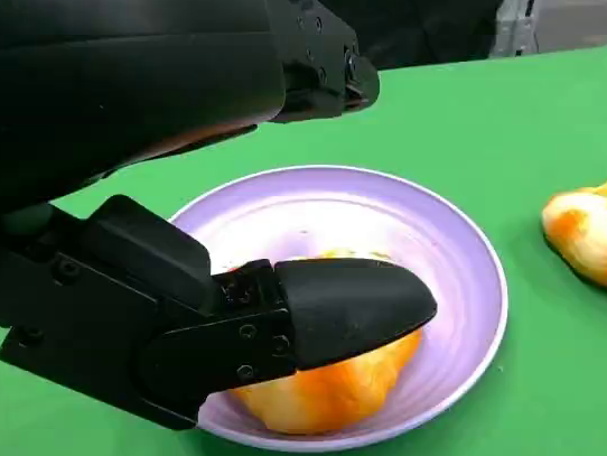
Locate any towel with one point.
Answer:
not found
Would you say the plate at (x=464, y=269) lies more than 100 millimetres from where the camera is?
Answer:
yes
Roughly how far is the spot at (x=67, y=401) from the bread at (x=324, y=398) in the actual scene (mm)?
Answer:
130
